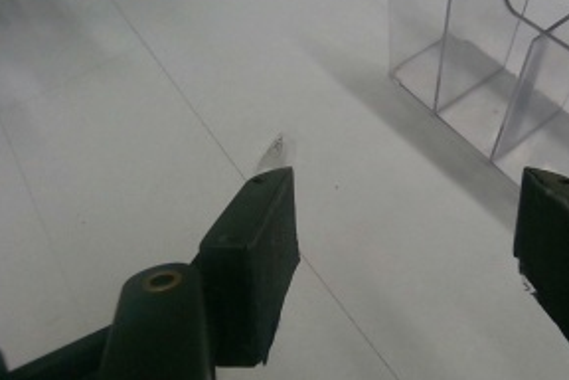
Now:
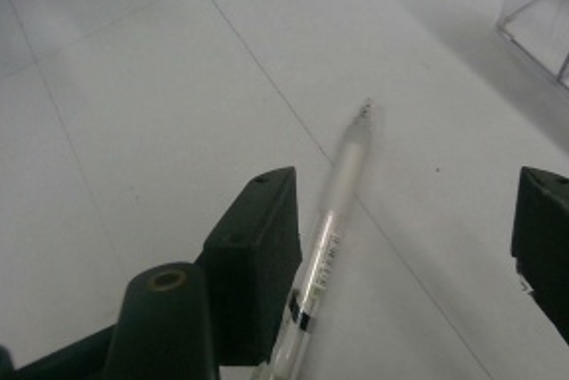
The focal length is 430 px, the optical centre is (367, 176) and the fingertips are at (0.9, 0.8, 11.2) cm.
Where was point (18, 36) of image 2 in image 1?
out of view
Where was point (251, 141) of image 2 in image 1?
[185, 173]
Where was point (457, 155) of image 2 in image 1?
[354, 175]
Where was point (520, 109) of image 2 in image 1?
[405, 137]
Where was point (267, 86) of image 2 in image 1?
[200, 127]
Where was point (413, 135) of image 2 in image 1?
[318, 161]
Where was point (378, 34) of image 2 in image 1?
[293, 82]
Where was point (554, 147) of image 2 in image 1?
[431, 165]
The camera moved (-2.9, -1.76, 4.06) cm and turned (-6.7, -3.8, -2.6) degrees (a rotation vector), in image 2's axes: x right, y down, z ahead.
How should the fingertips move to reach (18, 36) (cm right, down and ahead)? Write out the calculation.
Same point in image 1: out of view, so can't triangulate
Depth by eye ≈ 22.5 cm
Right of the camera ≈ -18.4 cm
Down from the camera ≈ -7.4 cm
From the fingertips = (right, down, depth) - fingertips = (-18.4, -7.4, 22.5) - (0.9, 0.8, 11.2) = (-19.3, -8.2, 11.3) cm
Is that point where the fingertips would close? no
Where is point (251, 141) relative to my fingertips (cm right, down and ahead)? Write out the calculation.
Same point in image 1: (185, 173)
Lens distortion: small
Corrected for the turn = (185, 173) rotated by (6.7, 3.8, 2.6) degrees = (218, 116)
Disparity in x = 218 - 251 = -33 px
Pixels from centre = 218 - 367 = -149 px
Depth = (focal length * move right - pixels from centre * move ahead) / disparity = (430 * (-2.9) - (-149) * 4.06) / (-33) = (-1247 - (-604.94)) / (-33) = -642.06 / (-33) = 19.5 cm
Right of the camera = (x - centre x) * depth / focal length = (251 - 367) * 19.5 / 430 = -5.3 cm
Down from the camera = (y - centre y) * depth / focal length = (141 - 176) * 19.5 / 430 = -1.6 cm
From the fingertips = (right, down, depth) - fingertips = (-5.3, -1.6, 19.5) - (0.9, 0.8, 11.2) = (-6.2, -2.4, 8.3) cm
Is that point where the fingertips would close? no
